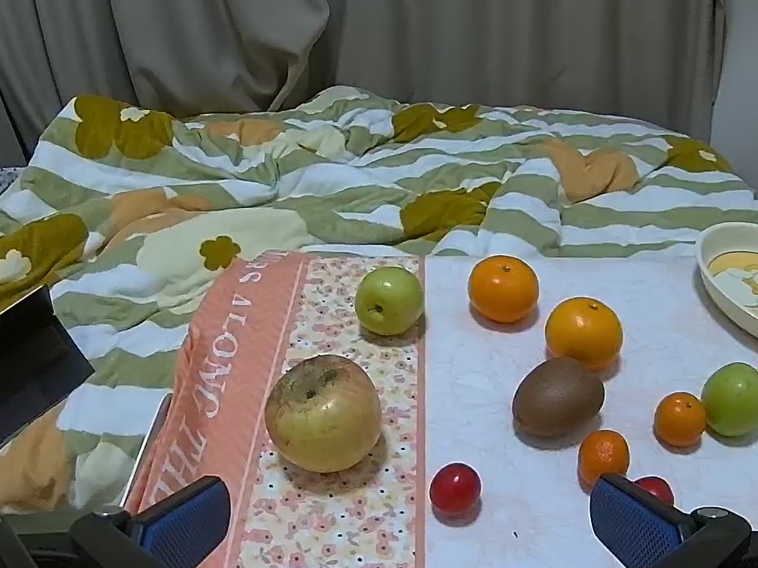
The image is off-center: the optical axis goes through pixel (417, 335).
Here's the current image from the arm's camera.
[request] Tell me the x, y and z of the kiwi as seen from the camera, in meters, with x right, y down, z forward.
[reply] [0.095, 0.026, 0.351]
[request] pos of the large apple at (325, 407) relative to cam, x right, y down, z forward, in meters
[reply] [-0.048, 0.030, 0.315]
